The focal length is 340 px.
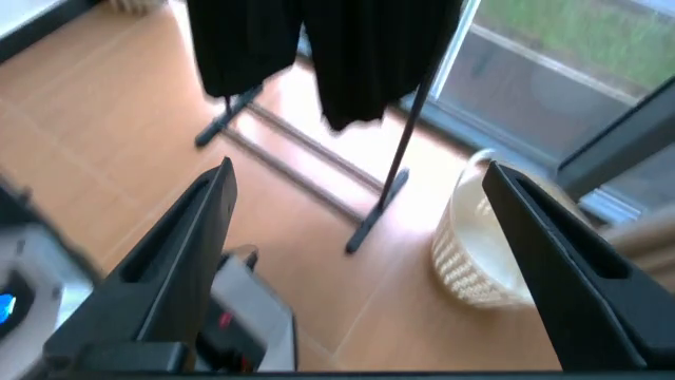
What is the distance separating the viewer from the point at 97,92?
142.3 centimetres

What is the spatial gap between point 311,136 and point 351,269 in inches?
21.45

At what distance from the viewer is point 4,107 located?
54.32 inches

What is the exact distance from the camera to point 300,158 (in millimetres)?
1318

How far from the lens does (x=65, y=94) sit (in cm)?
141.6

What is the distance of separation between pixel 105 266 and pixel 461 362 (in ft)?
3.943

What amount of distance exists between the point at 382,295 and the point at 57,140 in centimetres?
138.8

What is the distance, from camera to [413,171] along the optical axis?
131.1 cm

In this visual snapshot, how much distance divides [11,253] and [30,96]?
157.1 centimetres

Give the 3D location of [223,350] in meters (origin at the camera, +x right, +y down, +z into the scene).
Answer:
(-0.288, 0.400, 0.839)

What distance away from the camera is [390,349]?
106.7 centimetres

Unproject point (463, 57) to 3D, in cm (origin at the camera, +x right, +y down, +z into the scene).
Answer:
(49.7, -52.9, 134.2)

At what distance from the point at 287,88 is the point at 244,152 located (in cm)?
34.9

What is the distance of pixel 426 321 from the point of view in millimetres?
1102

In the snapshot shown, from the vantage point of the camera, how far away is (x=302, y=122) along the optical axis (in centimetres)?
137.9

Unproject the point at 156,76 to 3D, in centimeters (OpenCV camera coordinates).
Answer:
(-79.3, -49.7, 146.2)

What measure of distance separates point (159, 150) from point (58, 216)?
0.412m

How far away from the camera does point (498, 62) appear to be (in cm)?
127.2
